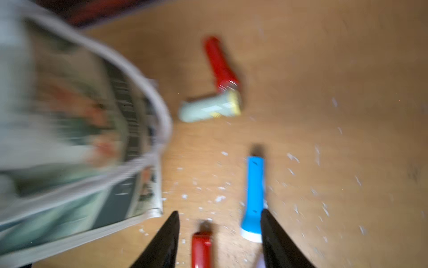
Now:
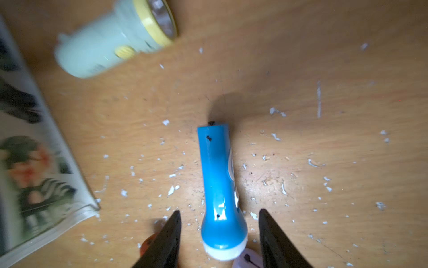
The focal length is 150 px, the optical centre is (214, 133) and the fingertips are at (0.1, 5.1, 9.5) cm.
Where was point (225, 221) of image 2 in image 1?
[258, 216]
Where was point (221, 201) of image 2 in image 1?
[257, 203]
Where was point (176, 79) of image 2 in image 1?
[235, 130]
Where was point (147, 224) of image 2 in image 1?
[195, 223]
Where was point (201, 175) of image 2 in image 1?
[242, 189]
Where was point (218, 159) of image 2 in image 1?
[258, 177]
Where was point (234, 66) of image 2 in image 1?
[269, 129]
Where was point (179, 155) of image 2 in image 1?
[229, 175]
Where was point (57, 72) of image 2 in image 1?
[173, 118]
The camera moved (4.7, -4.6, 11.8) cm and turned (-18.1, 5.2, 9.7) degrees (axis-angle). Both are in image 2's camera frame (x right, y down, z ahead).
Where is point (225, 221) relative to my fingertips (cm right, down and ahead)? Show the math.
Same point in image 1: (258, 216)
Lens distortion: small
Corrected for the turn = (258, 216) rotated by (18.1, -5.2, -9.7) degrees = (248, 155)
Disparity in y = 155 - 221 = -66 px
Pixels from centre = 155 - 133 = 22 px
Depth = (focal length * move down - pixels from centre * move ahead) / disparity = (150 * (-4.6) - 22 * 11.8) / (-66) = (-690 - 259.6) / (-66) = -949.6 / (-66) = 14.4 cm
Right of the camera ~ 1.1 cm
Down from the camera ~ 7.9 cm
From the fingertips = (right, down, depth) - fingertips = (1.1, 7.9, 14.4) - (0.1, 5.1, 9.5) = (1.0, 2.8, 4.9) cm
Between the fingers? no
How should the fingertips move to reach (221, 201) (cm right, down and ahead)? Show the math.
Same point in image 1: (257, 203)
Lens distortion: small
Corrected for the turn = (257, 203) rotated by (18.1, -5.2, -9.7) degrees = (246, 144)
Disparity in y = 144 - 201 = -57 px
Pixels from centre = 144 - 133 = 11 px
Depth = (focal length * move down - pixels from centre * move ahead) / disparity = (150 * (-4.6) - 11 * 11.8) / (-57) = (-690 - 129.8) / (-57) = -819.8 / (-57) = 14.4 cm
Right of the camera ~ 0.7 cm
Down from the camera ~ 6.1 cm
From the fingertips = (right, down, depth) - fingertips = (0.7, 6.1, 14.4) - (0.1, 5.1, 9.5) = (0.6, 1.0, 4.9) cm
Between the fingers? no
